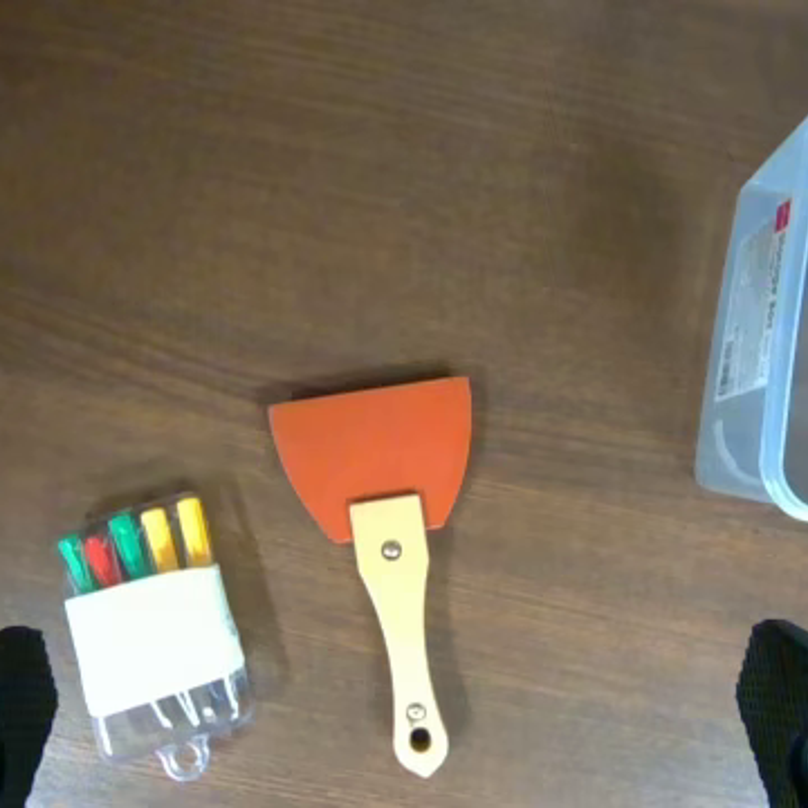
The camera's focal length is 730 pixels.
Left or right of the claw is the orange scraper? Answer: Left
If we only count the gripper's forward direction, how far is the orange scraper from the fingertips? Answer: 23.8 centimeters
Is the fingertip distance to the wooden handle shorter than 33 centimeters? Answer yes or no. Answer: Yes
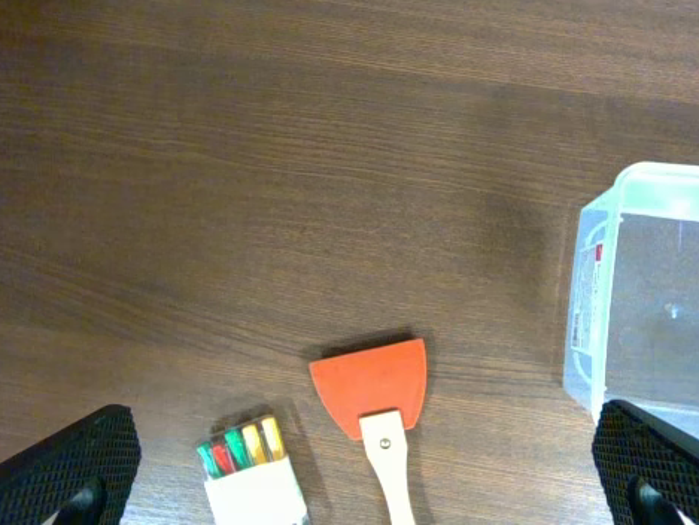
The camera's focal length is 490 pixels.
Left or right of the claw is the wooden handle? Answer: Right
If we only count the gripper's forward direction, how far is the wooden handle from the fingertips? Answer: 22.5 centimeters
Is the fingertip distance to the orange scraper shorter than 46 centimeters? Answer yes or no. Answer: Yes
